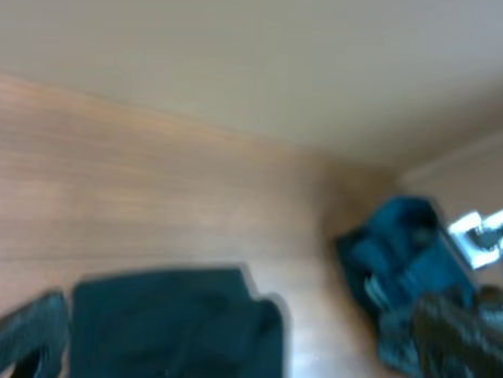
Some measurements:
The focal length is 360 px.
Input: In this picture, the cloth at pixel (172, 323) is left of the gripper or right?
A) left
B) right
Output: A) left
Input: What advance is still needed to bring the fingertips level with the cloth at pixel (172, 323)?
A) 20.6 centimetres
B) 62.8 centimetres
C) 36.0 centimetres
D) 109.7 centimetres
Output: A) 20.6 centimetres
